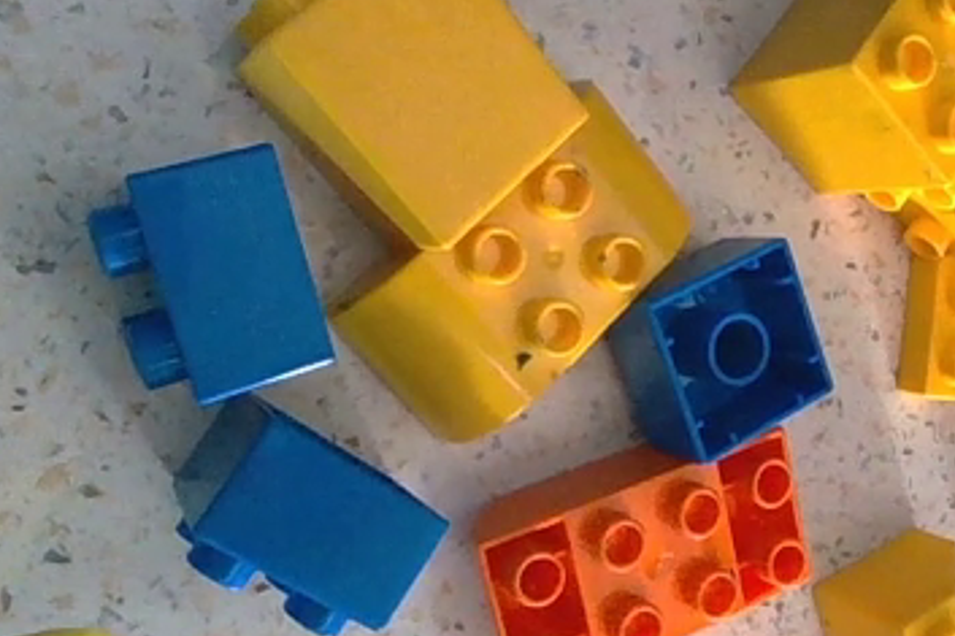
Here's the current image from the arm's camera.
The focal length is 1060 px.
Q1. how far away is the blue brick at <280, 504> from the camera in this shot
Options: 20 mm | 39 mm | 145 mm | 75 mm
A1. 145 mm

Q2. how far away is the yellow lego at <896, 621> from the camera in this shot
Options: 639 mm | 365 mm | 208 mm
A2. 208 mm

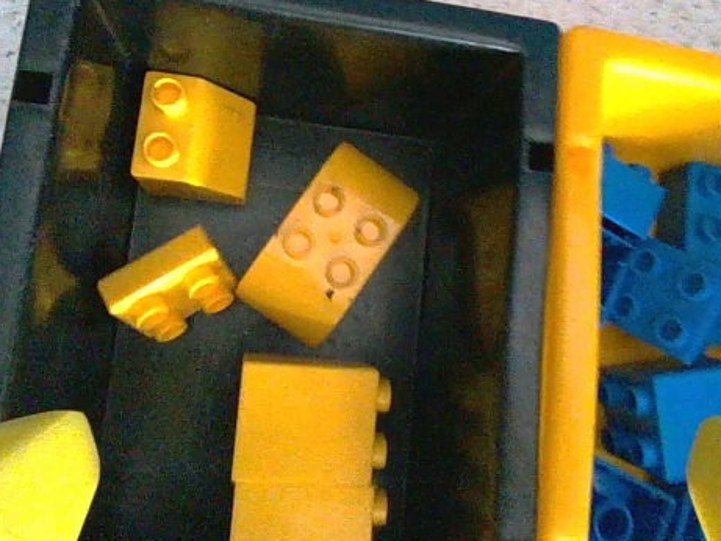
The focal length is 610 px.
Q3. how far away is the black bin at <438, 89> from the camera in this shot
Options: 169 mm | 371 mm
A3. 169 mm

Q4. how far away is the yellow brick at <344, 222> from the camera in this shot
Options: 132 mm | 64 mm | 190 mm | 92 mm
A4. 190 mm

